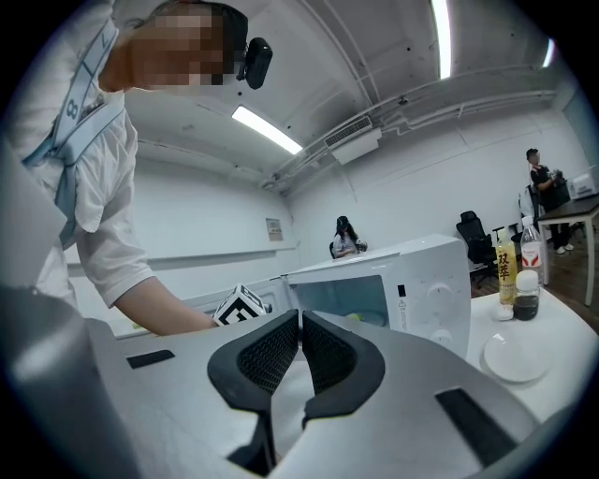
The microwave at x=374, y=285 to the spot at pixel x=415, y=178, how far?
The actual distance between the microwave at x=374, y=285 and the spot at pixel x=415, y=178 is close to 267cm.

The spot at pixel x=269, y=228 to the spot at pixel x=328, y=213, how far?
The actual distance between the spot at pixel x=269, y=228 and the spot at pixel x=328, y=213 is close to 133cm.

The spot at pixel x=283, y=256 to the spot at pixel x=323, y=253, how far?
The actual distance between the spot at pixel x=283, y=256 and the spot at pixel x=323, y=253 is close to 91cm.

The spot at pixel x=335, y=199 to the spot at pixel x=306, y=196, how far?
The actual distance between the spot at pixel x=335, y=199 and the spot at pixel x=306, y=196 is close to 76cm.

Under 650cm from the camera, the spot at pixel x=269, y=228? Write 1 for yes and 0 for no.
1

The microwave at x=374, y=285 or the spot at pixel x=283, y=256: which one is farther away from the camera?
Measured from the camera, the farther of the microwave at x=374, y=285 and the spot at pixel x=283, y=256 is the spot at pixel x=283, y=256.

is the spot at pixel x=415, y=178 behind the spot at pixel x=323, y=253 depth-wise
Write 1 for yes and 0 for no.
0

